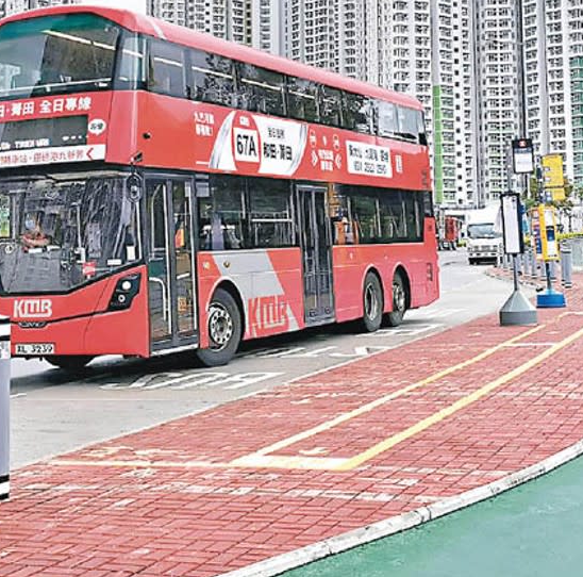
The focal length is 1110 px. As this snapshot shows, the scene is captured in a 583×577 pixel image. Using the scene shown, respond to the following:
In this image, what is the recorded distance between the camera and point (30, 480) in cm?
712

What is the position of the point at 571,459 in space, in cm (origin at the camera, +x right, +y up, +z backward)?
(183, -112, -734)

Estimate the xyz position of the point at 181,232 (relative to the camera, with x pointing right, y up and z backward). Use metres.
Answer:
(-1.30, 0.66, -13.13)

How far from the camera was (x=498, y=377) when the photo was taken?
11.6 m

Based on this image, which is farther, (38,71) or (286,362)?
(286,362)

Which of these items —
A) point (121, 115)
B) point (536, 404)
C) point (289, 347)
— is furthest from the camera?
point (289, 347)

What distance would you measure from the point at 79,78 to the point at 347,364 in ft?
15.4

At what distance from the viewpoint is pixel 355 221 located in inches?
707

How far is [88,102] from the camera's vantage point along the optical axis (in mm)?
12202

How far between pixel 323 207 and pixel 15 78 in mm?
5716

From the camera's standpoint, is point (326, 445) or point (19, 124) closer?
point (326, 445)

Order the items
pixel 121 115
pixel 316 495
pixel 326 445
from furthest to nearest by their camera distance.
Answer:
pixel 121 115, pixel 326 445, pixel 316 495

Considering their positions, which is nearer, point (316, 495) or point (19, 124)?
point (316, 495)

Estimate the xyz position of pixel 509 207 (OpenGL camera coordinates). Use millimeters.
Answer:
(3374, 1261, -17473)

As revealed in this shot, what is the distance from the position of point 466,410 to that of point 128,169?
193 inches

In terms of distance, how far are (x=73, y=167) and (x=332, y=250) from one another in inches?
228

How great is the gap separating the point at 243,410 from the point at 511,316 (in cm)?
880

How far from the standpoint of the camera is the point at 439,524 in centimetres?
572

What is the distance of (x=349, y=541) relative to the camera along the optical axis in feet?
17.3

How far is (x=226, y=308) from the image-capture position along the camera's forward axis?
46.7 feet

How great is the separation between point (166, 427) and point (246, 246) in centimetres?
559

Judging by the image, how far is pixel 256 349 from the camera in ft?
55.3

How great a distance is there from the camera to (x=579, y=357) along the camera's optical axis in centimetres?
1302
